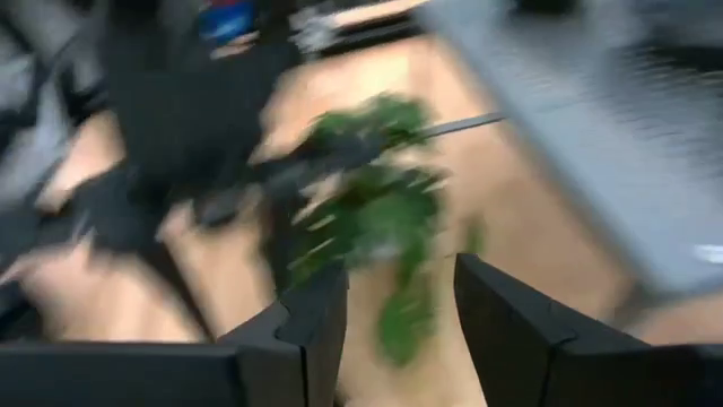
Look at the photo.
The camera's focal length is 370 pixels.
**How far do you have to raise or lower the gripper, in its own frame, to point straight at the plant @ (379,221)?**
3.9 centimetres down

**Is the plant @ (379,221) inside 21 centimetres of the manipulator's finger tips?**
yes

